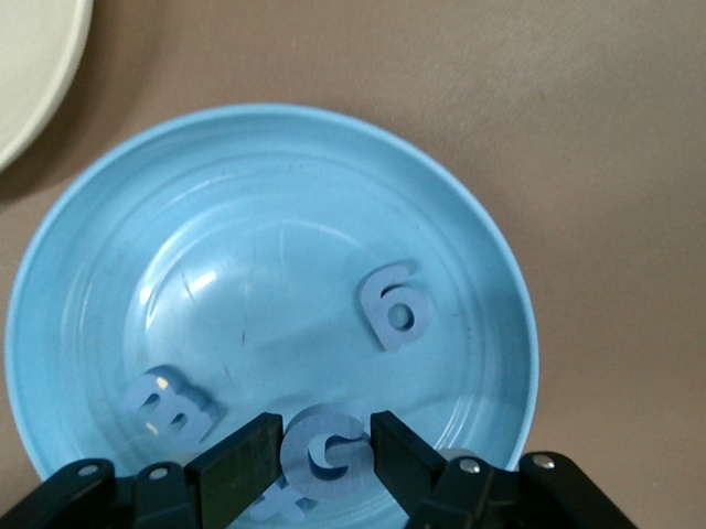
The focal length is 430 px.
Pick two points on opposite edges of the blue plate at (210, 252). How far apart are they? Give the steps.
Physical size: about 18.2 cm
Edge pixels: (12, 293), (523, 283)
Apparent size = sqrt((523 - 12)^2 + (293 - 283)^2) = 511 px
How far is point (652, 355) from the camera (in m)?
0.18
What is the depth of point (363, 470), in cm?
13.7
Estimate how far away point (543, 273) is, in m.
0.18
